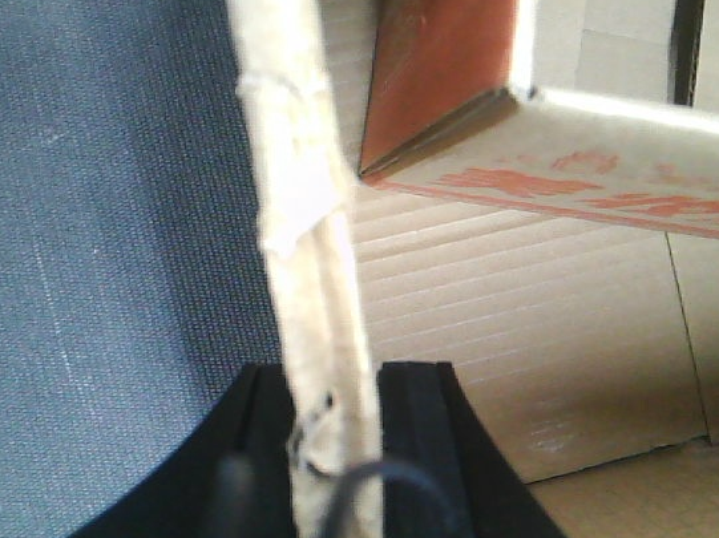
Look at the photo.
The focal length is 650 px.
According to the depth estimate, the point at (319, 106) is 3.2 inches from the camera.
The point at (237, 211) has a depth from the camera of 10.1 inches.
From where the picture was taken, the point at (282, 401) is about 3.9 inches away.
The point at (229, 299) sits 10.2 inches from the camera.
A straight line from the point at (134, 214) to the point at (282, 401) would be 6.7 inches long.
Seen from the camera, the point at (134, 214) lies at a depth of 9.7 inches.
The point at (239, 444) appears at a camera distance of 3.4 inches.
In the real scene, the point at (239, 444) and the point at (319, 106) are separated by 1.7 inches, point to point.
